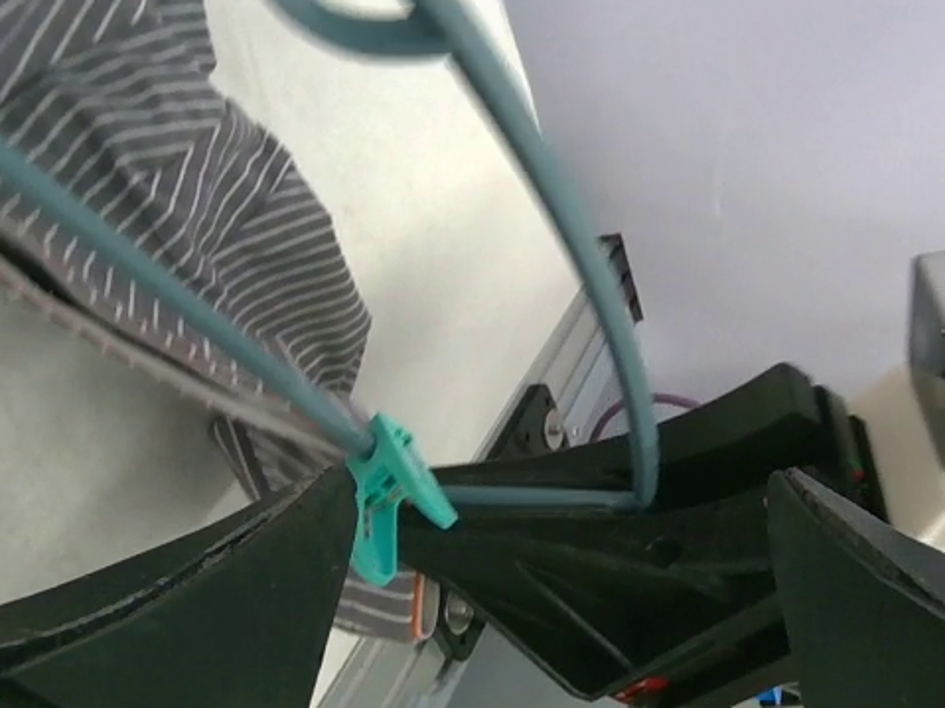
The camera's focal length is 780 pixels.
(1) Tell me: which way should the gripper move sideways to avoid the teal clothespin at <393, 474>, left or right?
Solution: right
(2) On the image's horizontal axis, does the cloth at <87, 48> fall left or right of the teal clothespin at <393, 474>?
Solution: left
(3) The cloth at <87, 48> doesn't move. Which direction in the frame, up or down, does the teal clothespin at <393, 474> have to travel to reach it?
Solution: up
